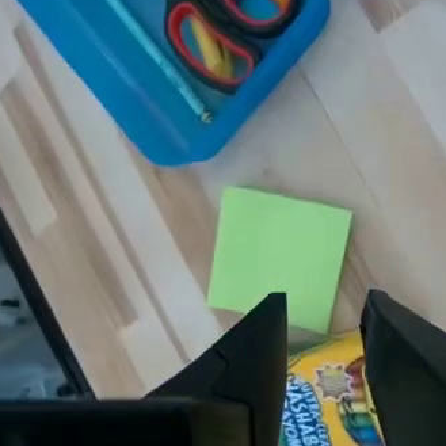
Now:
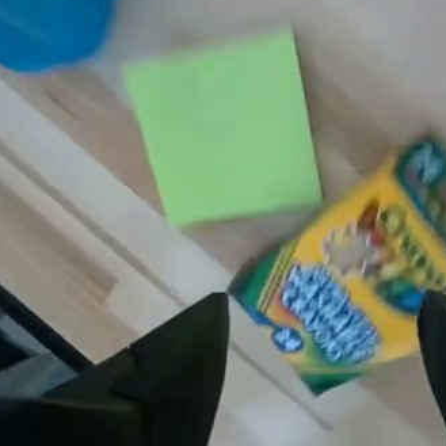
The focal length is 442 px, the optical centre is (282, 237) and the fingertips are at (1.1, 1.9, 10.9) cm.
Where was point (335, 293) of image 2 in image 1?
[312, 406]
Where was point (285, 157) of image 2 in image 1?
[313, 294]
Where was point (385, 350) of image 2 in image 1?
out of view
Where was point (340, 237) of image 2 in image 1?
[331, 370]
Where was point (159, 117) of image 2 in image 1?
[236, 231]
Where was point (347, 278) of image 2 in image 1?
[326, 400]
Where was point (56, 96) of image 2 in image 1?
[160, 174]
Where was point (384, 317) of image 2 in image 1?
[340, 438]
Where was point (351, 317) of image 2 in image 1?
[317, 429]
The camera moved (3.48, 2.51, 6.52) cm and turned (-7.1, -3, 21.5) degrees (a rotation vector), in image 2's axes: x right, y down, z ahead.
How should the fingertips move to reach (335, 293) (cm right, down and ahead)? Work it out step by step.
Match in image 1: (312, 406)
Lens distortion: small
Corrected for the turn = (312, 406) rotated by (7.1, 3, -21.5) degrees = (382, 322)
Shift in x = 382 − 335 = 47 px
Pixels from centre = 382 − 282 = 100 px
Depth = (focal length × move right − pixels from centre × move ahead) / shift = (442 × 3.48 − 100 × 6.52) / 47 = (1538.16 − 652) / 47 = 886.16 / 47 = 18.9 cm
Right of the camera = (x − centre x) × depth / focal length = (335 − 282) × 18.9 / 442 = 2.3 cm
Down from the camera = (y − centre y) × depth / focal length = (293 − 237) × 18.9 / 442 = 2.4 cm
Offset = (right, down, depth) − fingertips = (2.3, 2.4, 18.9) − (1.1, 1.9, 10.9) = (1.2, 0.5, 8.0) cm
Would closing now pinch that exact spot? no
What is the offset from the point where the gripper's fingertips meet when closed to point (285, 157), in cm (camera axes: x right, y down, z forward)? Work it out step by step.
Match in image 1: (313, 294)
Lens distortion: small
Corrected for the turn = (313, 294) rotated by (7.1, 3, -21.5) degrees = (344, 221)
Shift in y = 221 − 157 = 64 px
Pixels from centre = 221 − 237 = -16 px
Depth = (focal length × move down − pixels from centre × move ahead) / shift = (442 × 2.51 − (-16) × 6.52) / 64 = (1109.42 − (-104.32)) / 64 = 1213.74 / 64 = 19.0 cm
Right of the camera = (x − centre x) × depth / focal length = (285 − 282) × 19.0 / 442 = 0.1 cm
Down from the camera = (y − centre y) × depth / focal length = (157 − 237) × 19.0 / 442 = -3.4 cm
Offset = (right, down, depth) − fingertips = (0.1, -3.4, 19.0) − (1.1, 1.9, 10.9) = (-1.0, -5.3, 8.1) cm
Would closing now pinch that exact spot? no
